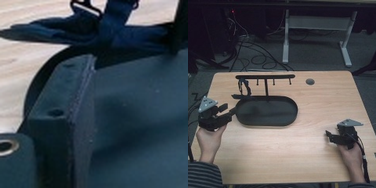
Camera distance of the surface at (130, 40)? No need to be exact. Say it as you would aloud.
twenty-four centimetres
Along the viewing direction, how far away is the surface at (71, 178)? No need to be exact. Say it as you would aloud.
eight centimetres
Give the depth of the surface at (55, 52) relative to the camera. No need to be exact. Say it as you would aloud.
thirty-five centimetres
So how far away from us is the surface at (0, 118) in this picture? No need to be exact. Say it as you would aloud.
thirty centimetres
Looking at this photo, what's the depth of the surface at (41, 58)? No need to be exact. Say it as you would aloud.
thirty-four centimetres
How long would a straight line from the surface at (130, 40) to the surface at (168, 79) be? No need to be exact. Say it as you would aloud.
ten centimetres
